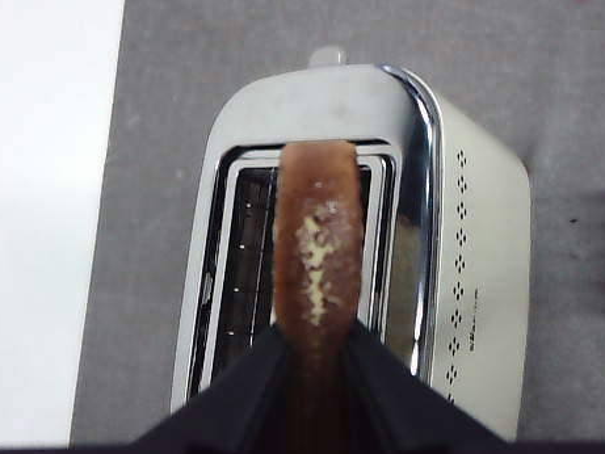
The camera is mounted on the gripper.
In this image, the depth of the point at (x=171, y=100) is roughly 25.9 inches.
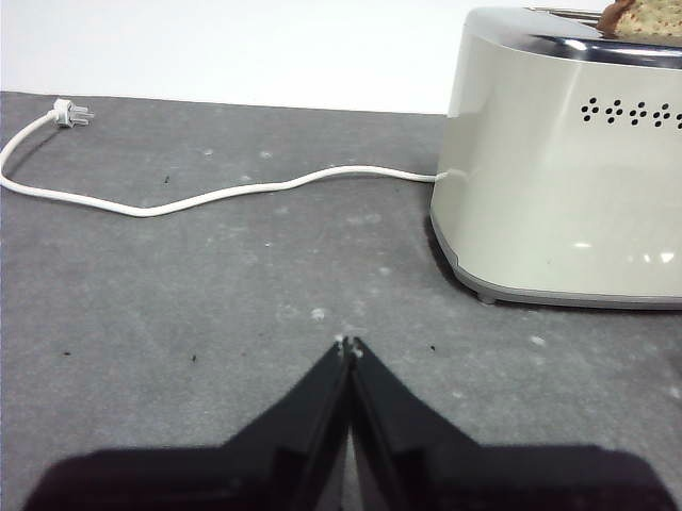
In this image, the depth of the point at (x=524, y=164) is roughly 11.2 inches.
